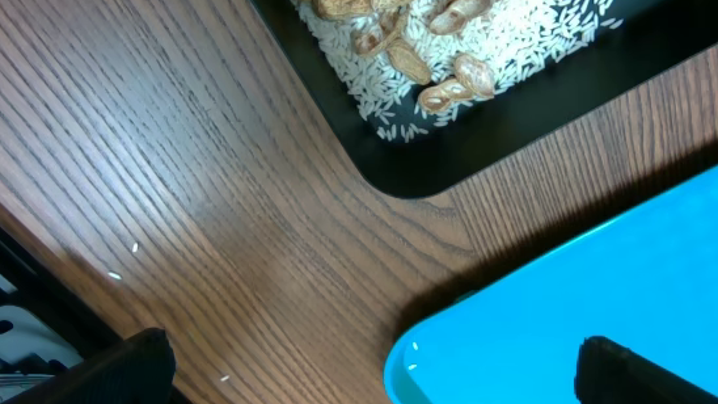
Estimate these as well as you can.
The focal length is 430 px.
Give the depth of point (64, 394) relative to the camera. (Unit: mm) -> 66
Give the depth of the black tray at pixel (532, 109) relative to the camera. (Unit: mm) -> 175
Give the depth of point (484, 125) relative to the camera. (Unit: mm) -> 184
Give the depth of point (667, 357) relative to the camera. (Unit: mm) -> 277
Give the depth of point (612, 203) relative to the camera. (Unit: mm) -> 222
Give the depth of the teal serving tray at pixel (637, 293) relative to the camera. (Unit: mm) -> 250
